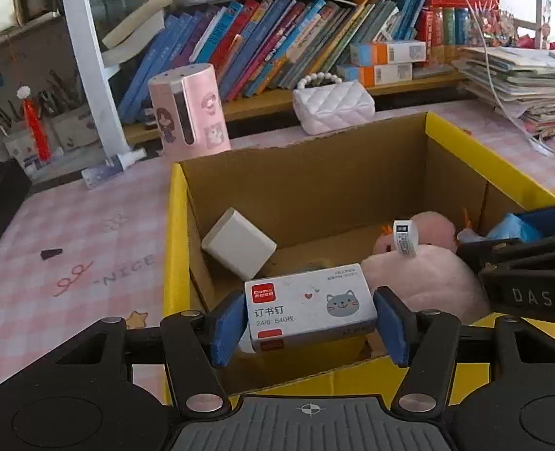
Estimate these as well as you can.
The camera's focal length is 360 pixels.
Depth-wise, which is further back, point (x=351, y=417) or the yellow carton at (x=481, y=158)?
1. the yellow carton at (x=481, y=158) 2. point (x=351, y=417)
1.
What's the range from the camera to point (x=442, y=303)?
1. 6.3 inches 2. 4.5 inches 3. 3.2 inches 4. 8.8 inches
1.
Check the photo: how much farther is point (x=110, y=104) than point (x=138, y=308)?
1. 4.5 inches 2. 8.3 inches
2.
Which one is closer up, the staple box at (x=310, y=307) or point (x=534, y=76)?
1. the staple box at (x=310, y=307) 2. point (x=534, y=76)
1.
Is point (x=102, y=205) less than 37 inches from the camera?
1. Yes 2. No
1.
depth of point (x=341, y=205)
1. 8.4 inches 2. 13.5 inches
2.
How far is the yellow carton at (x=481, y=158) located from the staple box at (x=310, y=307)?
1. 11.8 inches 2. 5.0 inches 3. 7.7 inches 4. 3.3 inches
3.
